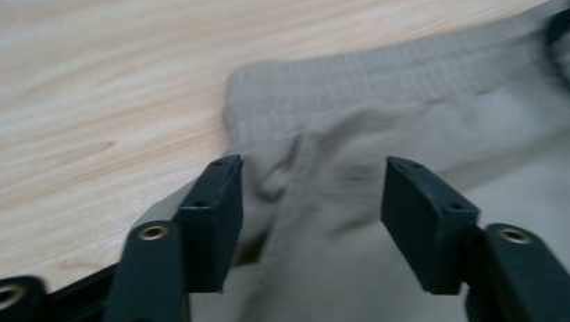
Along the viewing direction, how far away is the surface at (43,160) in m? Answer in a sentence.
As far as I can tell, the surface at (43,160) is 0.156m from the camera.
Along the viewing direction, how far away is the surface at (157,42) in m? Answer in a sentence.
As far as I can tell, the surface at (157,42) is 0.196m from the camera.
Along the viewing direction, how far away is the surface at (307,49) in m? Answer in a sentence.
As far as I can tell, the surface at (307,49) is 0.183m from the camera.
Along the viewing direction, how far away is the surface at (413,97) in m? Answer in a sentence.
As far as I can tell, the surface at (413,97) is 0.162m from the camera.
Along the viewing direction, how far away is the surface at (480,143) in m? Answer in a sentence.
As far as I can tell, the surface at (480,143) is 0.139m from the camera.
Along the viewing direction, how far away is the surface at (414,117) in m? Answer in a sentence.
As far as I can tell, the surface at (414,117) is 0.154m from the camera.
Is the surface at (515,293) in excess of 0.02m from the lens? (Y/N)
Y.
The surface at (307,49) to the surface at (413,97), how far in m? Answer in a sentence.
From the surface at (307,49) to the surface at (413,97) it is 0.068m.
